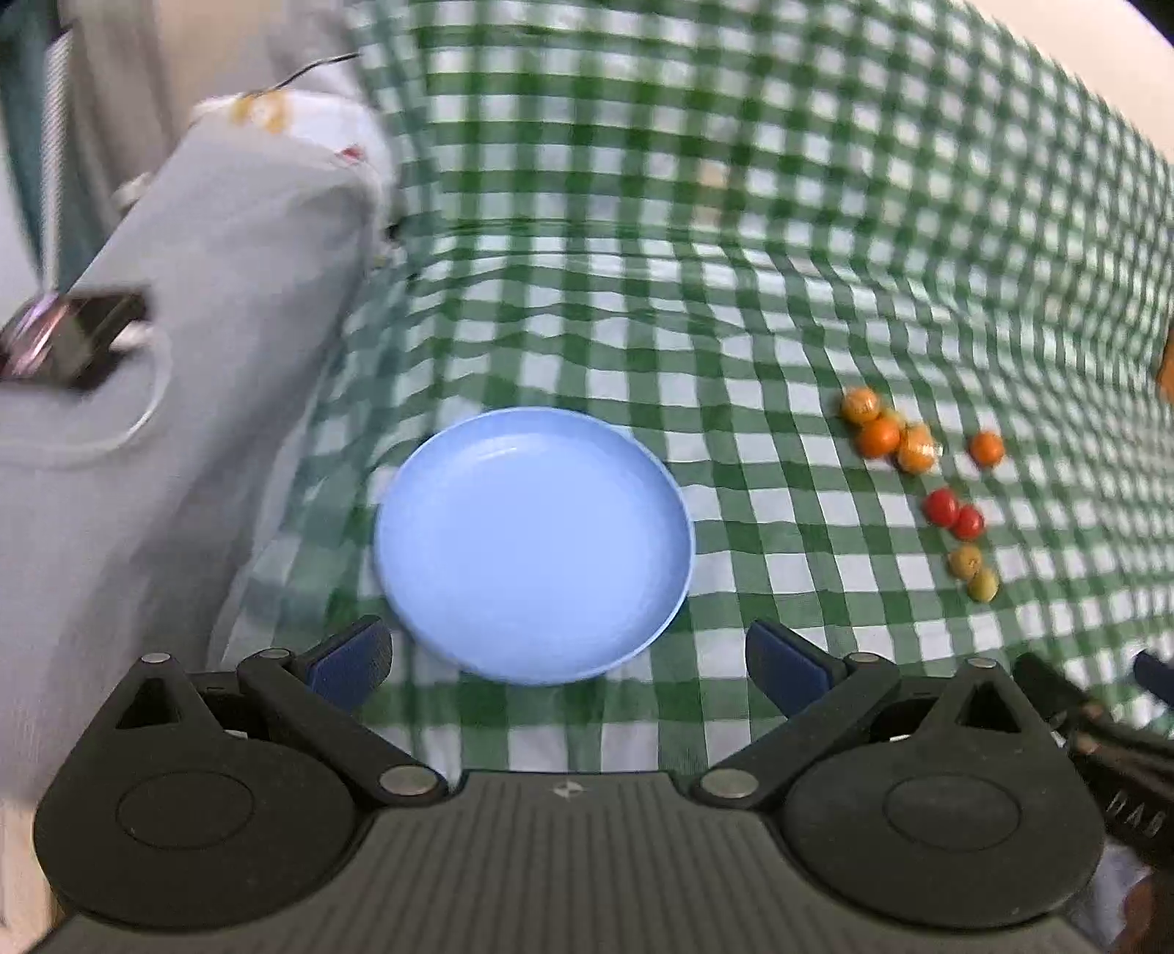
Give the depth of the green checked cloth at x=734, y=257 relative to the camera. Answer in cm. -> Around 55 centimetres.
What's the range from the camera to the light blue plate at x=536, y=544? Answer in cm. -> Around 34 centimetres.
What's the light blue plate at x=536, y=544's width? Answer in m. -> Around 0.20 metres.
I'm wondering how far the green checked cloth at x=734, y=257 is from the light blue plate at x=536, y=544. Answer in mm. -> Around 414 millimetres.
